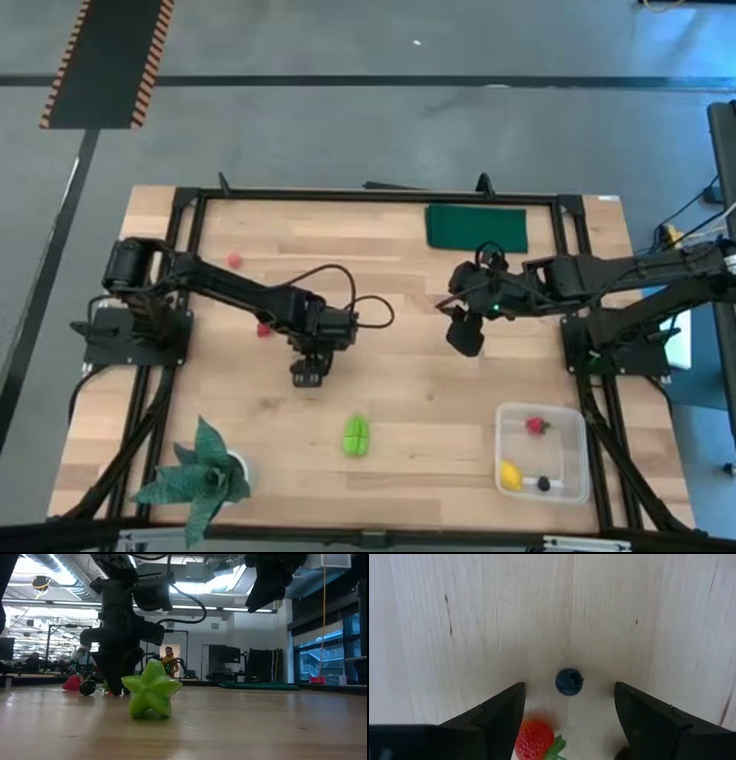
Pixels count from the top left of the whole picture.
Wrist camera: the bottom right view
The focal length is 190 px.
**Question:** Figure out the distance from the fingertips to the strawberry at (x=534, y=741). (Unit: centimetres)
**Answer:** 3

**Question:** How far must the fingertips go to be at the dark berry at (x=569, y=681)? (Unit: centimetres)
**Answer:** 1

